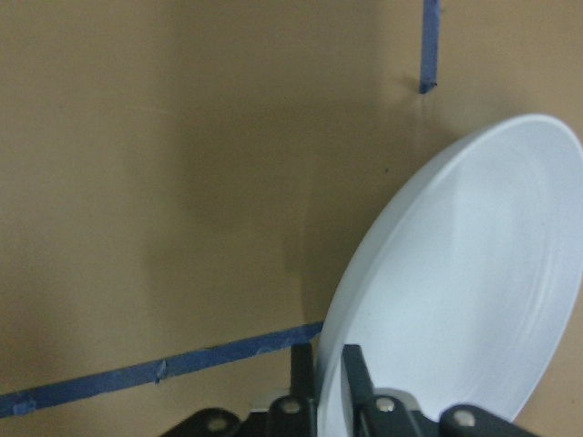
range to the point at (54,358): 17 cm
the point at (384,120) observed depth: 20 cm
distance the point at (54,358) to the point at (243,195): 10 cm
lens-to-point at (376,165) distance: 20 cm
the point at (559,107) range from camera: 24 cm
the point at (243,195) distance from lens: 18 cm
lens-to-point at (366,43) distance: 19 cm
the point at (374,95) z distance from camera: 20 cm
